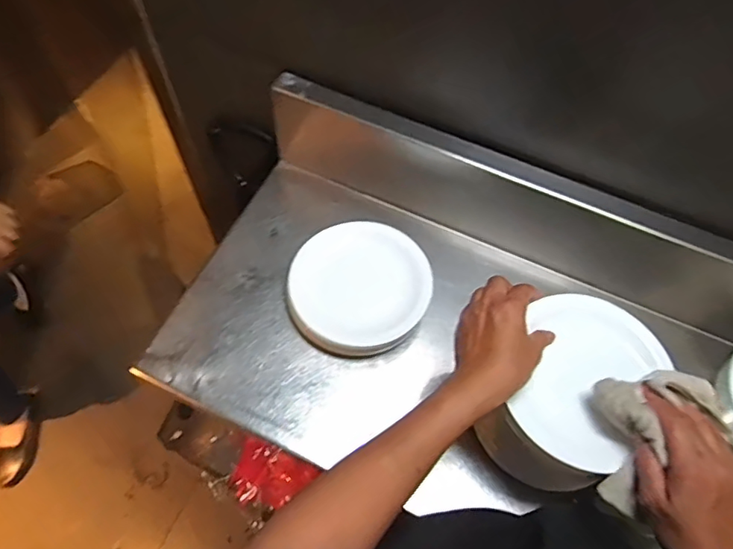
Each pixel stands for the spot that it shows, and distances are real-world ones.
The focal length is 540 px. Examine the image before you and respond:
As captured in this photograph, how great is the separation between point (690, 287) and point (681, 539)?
0.431 metres

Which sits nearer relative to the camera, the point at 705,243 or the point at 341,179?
the point at 705,243

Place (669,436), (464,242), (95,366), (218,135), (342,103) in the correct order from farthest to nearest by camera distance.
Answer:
(95,366) → (218,135) → (464,242) → (342,103) → (669,436)

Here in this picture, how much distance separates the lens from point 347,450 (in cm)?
71.7

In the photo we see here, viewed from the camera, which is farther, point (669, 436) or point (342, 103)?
point (342, 103)

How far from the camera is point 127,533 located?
4.748 feet

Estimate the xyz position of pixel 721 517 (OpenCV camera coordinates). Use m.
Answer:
(0.304, 0.209, 0.469)

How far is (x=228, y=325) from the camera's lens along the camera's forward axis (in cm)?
74.4

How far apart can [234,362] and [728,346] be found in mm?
701

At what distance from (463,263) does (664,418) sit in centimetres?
38.8

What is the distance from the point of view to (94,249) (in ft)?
5.971

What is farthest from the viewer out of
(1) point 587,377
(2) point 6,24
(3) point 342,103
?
(2) point 6,24

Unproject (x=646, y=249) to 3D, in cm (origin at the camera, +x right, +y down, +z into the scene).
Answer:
(40.0, -3.5, 78.8)

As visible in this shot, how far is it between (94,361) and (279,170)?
4.102ft

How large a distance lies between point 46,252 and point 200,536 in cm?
99.5

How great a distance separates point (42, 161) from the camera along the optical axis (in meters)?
1.935

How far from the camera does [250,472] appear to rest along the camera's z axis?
99.7 cm

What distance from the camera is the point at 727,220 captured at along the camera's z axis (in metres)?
0.696

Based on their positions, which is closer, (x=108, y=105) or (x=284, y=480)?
(x=284, y=480)

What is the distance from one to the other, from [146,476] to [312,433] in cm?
106.6

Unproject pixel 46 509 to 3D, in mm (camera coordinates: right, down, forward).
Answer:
(-939, 690, 1566)

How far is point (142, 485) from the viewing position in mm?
1551

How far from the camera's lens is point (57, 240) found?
1732mm
